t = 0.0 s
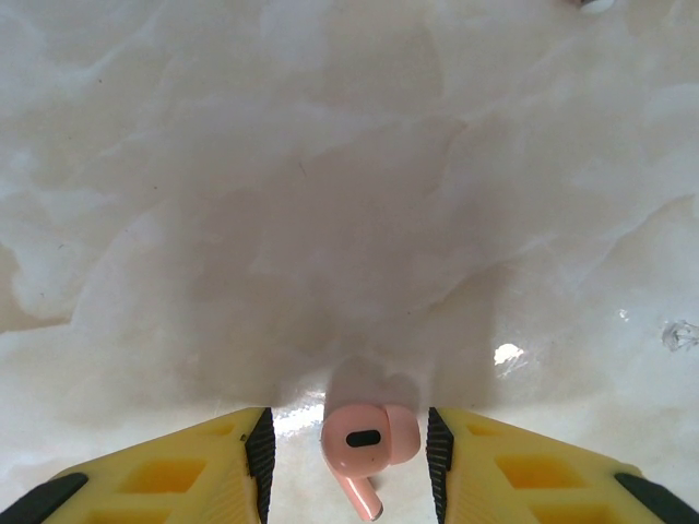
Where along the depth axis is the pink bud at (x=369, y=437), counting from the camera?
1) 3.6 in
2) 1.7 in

1)

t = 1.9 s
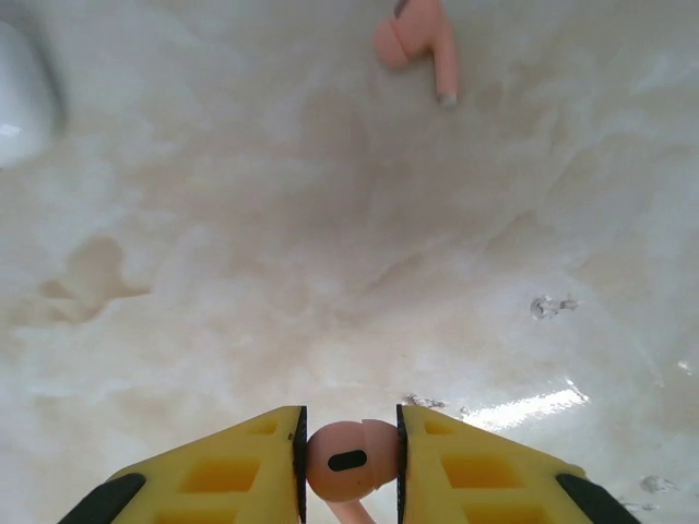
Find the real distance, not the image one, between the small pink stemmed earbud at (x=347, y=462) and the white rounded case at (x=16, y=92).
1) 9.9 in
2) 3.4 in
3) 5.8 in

3)

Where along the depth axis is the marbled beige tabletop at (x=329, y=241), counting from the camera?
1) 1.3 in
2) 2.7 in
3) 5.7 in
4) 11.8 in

3)

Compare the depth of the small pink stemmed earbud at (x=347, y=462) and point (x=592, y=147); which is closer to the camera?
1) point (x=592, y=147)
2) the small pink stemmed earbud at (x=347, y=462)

2)

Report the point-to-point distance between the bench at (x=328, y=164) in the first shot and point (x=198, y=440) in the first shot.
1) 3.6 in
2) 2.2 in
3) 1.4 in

2)

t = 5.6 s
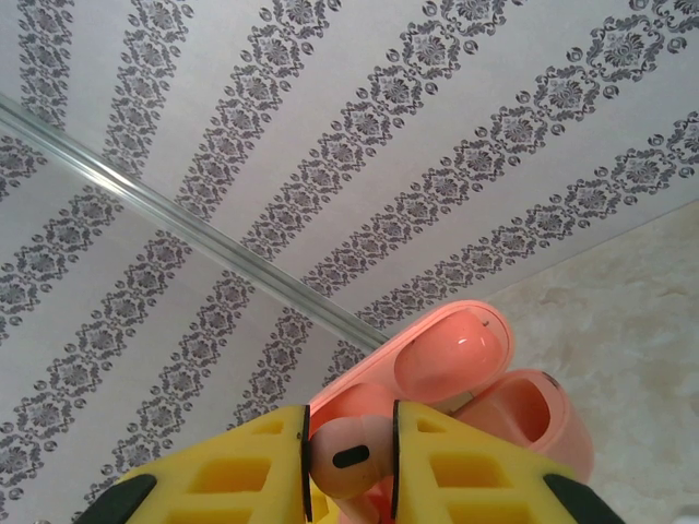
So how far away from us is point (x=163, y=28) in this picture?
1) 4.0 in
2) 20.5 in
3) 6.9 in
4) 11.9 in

2)

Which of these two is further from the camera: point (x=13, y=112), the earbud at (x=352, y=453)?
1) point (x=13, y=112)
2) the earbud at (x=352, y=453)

1)

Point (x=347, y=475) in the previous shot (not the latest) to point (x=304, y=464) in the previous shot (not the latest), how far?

0.4 in

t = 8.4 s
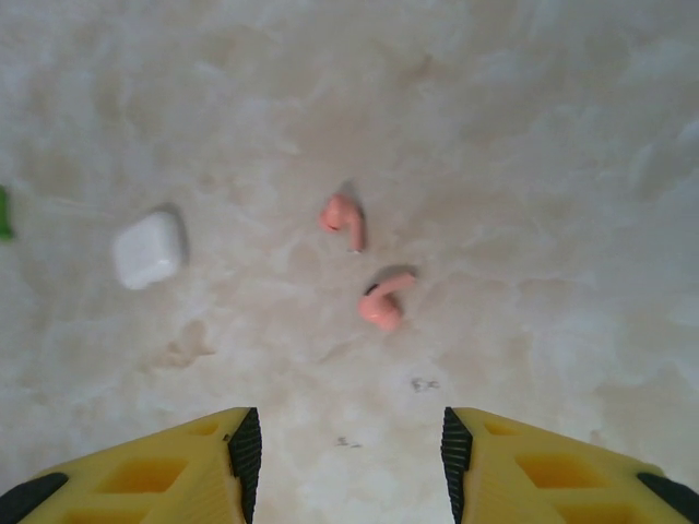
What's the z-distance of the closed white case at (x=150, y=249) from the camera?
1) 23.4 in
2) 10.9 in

2)

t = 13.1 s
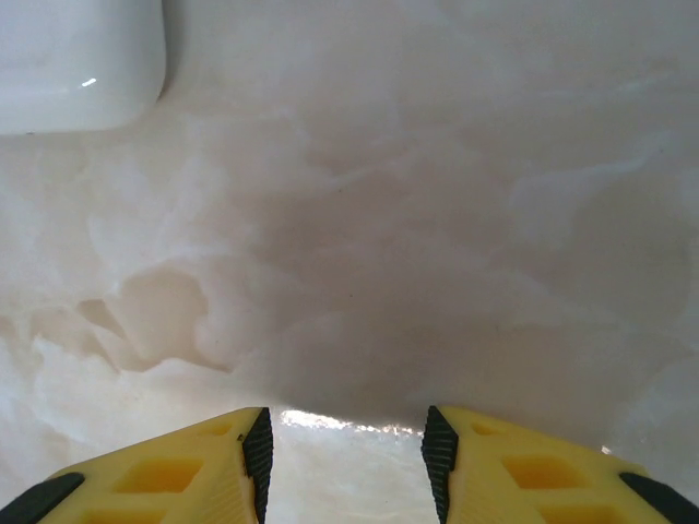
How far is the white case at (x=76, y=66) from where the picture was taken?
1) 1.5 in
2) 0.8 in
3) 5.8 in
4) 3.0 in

4)

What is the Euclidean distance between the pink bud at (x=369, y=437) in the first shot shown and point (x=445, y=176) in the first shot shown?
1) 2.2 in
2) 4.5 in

1)

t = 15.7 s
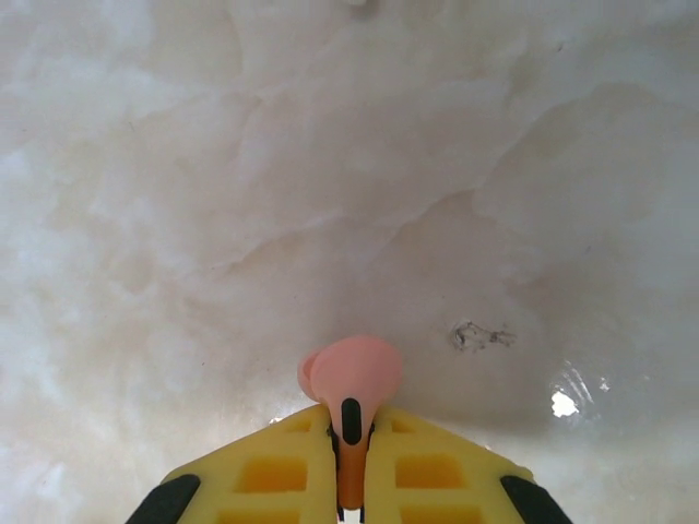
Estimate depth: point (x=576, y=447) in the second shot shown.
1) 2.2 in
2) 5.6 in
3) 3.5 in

2)

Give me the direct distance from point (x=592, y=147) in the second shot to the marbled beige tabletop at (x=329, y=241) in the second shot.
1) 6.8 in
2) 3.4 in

2)

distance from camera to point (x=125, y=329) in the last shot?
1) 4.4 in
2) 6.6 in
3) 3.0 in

1)

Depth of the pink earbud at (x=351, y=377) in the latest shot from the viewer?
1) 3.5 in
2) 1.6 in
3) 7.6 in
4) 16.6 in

1)

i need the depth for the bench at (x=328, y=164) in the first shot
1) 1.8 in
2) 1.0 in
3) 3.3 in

3)

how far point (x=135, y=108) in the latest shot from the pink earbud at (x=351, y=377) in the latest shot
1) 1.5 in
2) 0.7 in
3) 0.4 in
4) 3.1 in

4)

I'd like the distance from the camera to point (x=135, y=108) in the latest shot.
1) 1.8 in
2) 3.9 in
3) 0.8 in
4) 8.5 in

2)

